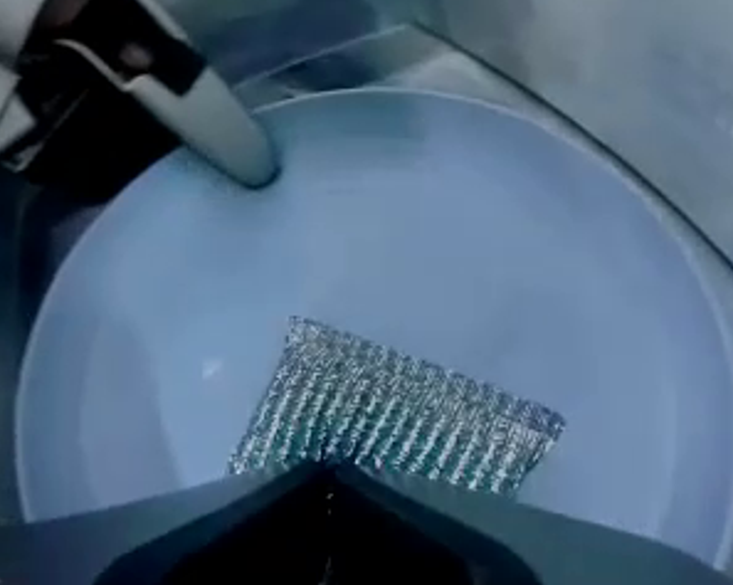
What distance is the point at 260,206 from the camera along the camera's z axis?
16.6 centimetres

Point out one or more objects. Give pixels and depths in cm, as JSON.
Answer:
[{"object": "scrubber", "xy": [401, 408], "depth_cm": 12.1}, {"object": "plate", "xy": [593, 265], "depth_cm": 13.8}]

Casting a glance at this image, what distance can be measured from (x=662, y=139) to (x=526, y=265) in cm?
9.6

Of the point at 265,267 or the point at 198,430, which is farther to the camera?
the point at 265,267

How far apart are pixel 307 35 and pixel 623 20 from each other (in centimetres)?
20.1

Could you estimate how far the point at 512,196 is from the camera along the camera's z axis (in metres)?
0.158

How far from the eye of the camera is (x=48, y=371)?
0.117 metres

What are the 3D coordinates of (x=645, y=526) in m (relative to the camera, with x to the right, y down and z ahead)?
(0.087, 0.074, 0.092)

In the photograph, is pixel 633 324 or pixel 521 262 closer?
pixel 633 324

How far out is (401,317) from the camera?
0.150m

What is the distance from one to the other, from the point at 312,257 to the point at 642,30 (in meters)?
0.179

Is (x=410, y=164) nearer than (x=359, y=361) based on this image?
No

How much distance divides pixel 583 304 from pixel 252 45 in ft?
0.824

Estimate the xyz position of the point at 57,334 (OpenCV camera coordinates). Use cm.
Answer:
(-12.3, 1.8, 12.2)

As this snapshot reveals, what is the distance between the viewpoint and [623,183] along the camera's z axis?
0.418 ft

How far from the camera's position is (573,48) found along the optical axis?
6.19 inches

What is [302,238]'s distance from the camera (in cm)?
16.6

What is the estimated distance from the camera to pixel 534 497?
0.112 metres
